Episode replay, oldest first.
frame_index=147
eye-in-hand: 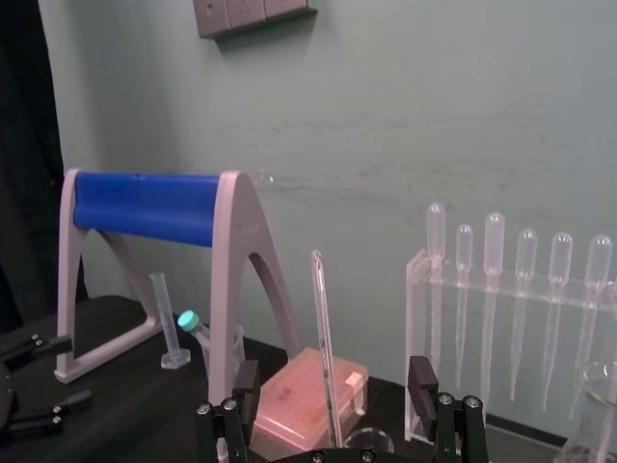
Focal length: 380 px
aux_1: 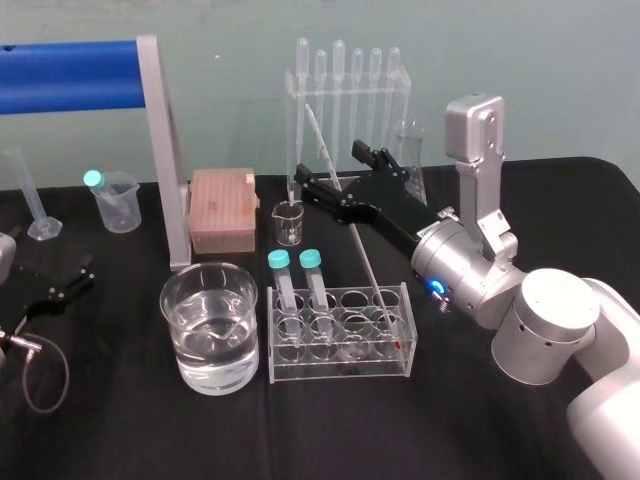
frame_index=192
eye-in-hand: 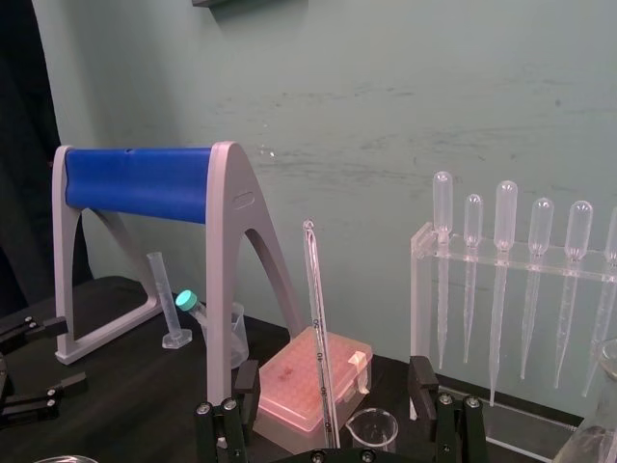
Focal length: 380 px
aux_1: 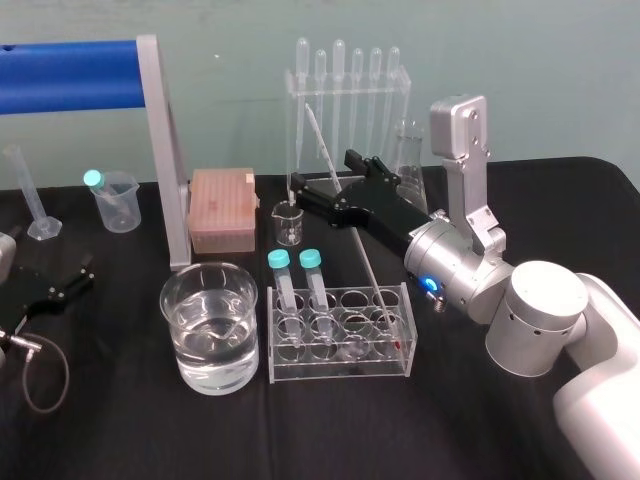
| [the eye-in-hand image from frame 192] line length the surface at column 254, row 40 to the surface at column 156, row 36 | 0.286 meters. |
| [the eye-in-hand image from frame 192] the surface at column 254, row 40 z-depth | 0.712 meters. |
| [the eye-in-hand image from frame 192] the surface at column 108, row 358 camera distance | 0.514 meters. |
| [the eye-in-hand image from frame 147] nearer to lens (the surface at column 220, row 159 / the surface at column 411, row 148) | The surface at column 411, row 148. |
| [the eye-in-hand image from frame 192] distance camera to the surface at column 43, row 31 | 1.067 meters. |
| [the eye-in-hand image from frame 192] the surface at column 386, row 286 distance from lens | 0.737 meters. |
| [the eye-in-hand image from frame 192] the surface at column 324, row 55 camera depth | 0.648 meters. |
